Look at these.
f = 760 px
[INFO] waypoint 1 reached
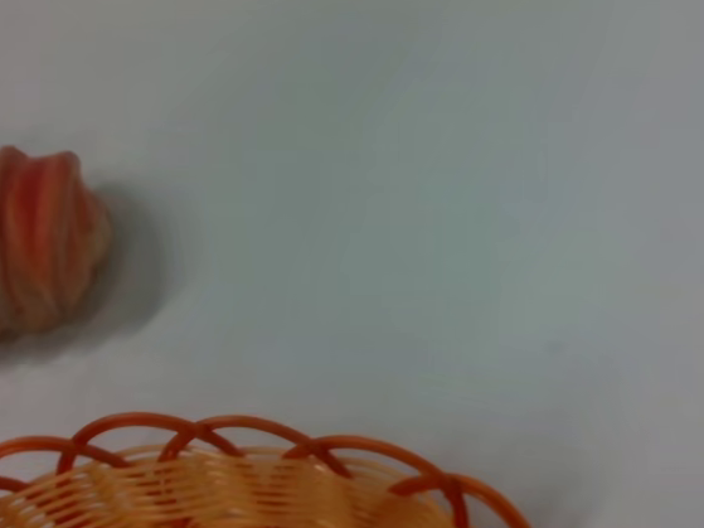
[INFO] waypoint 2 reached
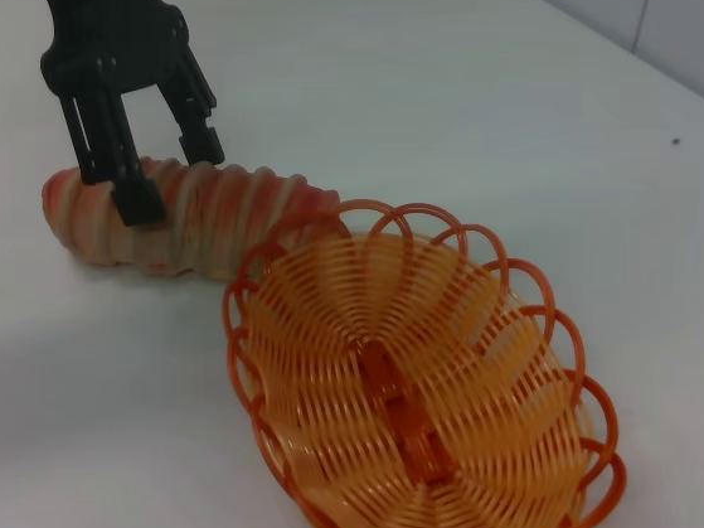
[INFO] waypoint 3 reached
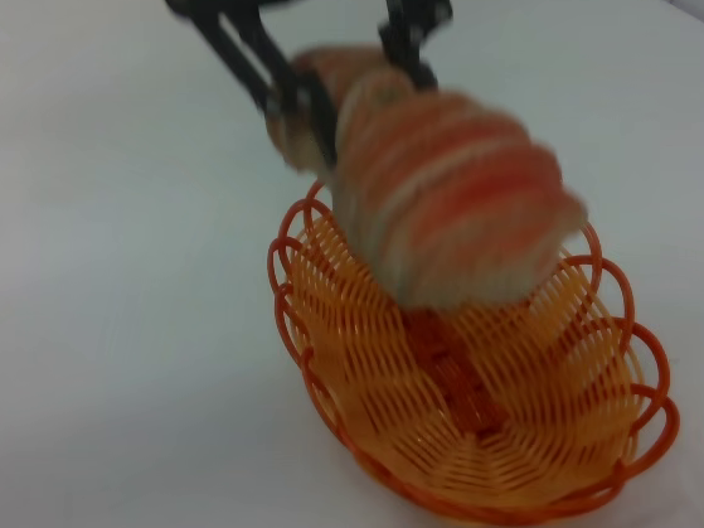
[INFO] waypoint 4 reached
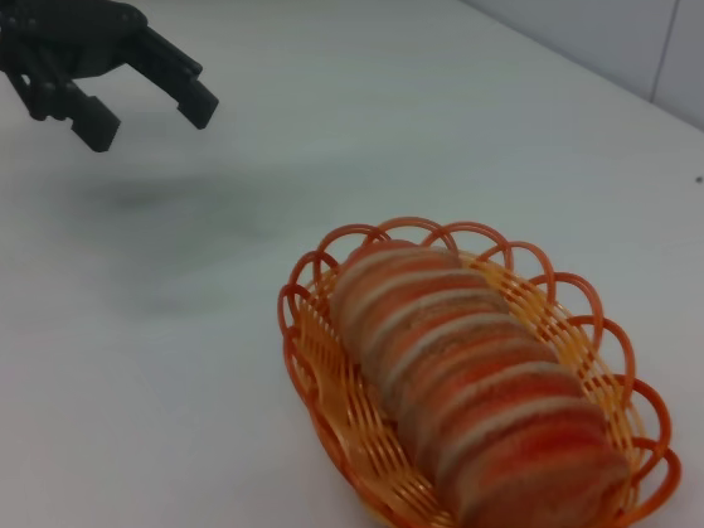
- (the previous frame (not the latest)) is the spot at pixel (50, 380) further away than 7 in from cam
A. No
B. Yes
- B.
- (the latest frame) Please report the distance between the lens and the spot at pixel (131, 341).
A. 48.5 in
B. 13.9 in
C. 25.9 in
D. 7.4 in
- B.
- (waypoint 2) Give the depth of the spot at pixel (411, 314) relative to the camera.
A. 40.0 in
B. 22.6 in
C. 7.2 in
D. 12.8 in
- D.
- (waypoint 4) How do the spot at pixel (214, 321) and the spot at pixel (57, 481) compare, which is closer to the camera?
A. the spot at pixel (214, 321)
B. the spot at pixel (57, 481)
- B.
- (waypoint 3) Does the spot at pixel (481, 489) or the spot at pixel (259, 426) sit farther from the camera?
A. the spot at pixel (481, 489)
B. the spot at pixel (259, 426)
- B.
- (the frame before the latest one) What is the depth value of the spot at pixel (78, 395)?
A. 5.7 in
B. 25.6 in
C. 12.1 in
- C.
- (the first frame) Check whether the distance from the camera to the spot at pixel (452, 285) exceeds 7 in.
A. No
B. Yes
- B.
